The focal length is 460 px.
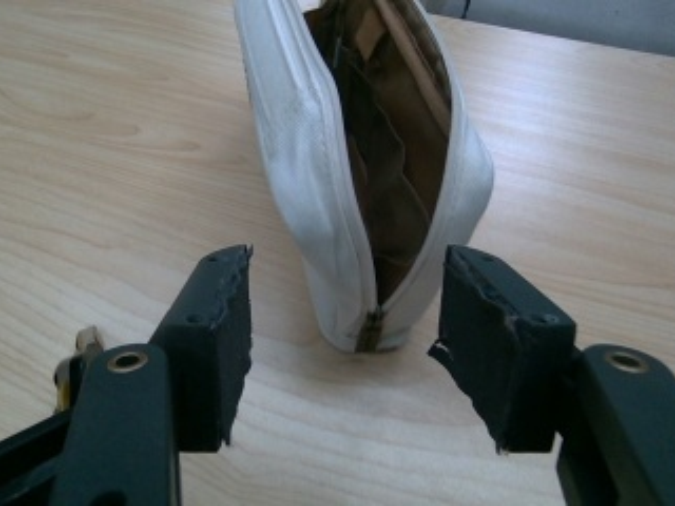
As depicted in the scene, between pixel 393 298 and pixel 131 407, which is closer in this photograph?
pixel 131 407

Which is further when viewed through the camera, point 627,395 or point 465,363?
point 465,363

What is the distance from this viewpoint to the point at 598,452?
6.5 centimetres

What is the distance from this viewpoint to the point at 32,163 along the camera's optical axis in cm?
29.1

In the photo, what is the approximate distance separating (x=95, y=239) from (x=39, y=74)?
7.71 inches

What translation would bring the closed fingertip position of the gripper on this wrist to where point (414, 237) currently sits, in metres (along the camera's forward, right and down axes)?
(0.083, 0.030, -0.013)

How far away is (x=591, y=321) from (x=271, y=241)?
0.171 meters

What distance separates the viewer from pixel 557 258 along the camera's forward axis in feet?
0.852

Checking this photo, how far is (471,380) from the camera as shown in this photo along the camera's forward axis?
0.282 feet

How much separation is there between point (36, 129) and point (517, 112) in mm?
345

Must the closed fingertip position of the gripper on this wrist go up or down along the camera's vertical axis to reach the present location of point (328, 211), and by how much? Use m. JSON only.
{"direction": "up", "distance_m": 0.020}

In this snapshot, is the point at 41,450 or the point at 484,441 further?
the point at 484,441

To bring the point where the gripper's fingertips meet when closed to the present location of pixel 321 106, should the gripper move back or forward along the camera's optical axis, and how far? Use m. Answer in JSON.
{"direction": "forward", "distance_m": 0.039}

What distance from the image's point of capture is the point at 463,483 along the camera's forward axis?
18.8 centimetres

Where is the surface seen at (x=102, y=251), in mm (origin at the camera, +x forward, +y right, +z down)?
(249, -132, -1)

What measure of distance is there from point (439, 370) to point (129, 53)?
35.2cm

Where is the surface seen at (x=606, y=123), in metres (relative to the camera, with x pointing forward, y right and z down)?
(0.335, 0.190, -0.092)

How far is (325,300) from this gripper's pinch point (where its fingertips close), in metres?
0.084

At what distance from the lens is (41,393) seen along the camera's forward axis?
0.200 metres

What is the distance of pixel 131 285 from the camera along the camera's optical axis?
0.237 m

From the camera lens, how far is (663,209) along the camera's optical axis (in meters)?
0.285

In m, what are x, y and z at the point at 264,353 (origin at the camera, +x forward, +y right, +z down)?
(0.217, -0.035, 0.048)

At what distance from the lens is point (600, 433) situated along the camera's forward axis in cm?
6.2

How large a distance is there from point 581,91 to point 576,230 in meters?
0.147

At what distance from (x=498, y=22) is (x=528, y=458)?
1.879m

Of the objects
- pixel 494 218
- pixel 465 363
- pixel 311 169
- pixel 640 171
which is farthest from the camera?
pixel 640 171

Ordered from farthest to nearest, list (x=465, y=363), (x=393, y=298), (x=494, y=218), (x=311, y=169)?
(x=494, y=218), (x=393, y=298), (x=311, y=169), (x=465, y=363)
